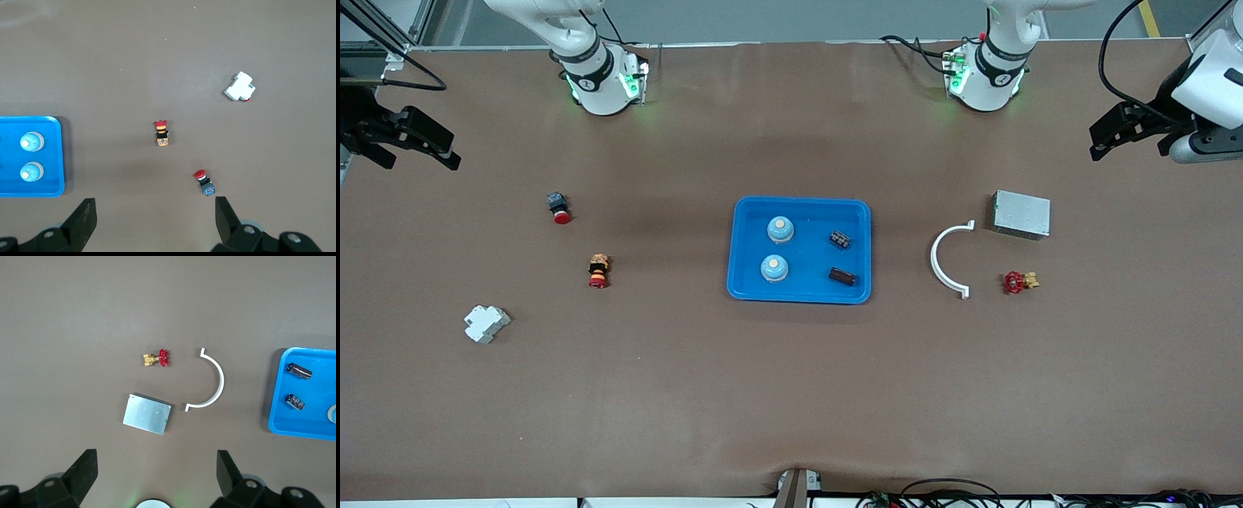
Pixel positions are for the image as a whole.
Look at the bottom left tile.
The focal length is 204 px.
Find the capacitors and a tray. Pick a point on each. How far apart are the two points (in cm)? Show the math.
Capacitors: at (298, 369), depth ≈ 57.6 cm
Tray: at (278, 413), depth ≈ 63.0 cm
Gap across the image ≈ 13.6 cm
Depth gap = 63.0 − 57.6 = 5.4 cm
Total distance = √(gap across the image² + depth gap²) = √(13.6² + 5.4²) = 14.6 cm
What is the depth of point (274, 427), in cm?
60.9
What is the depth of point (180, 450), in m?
0.67
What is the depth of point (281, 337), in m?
0.59
